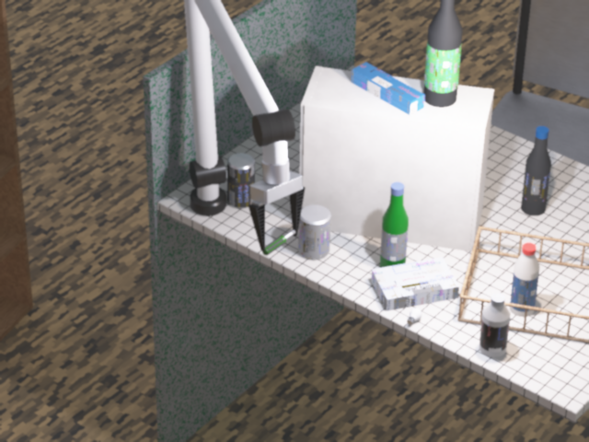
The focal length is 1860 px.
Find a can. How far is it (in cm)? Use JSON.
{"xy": [314, 232], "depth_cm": 425.1}
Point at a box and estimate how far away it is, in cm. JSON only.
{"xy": [414, 284], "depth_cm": 418.4}
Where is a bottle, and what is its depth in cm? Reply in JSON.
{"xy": [525, 280], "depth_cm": 409.0}
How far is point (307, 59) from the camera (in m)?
4.78
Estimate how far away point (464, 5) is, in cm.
689.2
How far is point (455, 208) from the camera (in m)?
4.27
